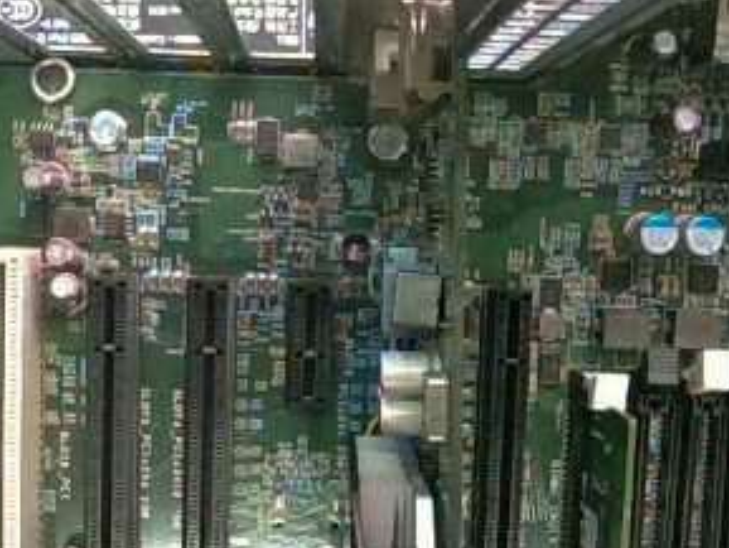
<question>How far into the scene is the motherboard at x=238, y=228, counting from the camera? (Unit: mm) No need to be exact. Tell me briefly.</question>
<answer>208 mm, roughly.</answer>
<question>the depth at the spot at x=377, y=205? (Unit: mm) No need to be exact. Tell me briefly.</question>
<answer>Depth: 209 mm.</answer>
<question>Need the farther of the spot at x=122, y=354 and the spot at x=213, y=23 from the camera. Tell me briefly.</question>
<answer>The spot at x=122, y=354 is the farther one.</answer>
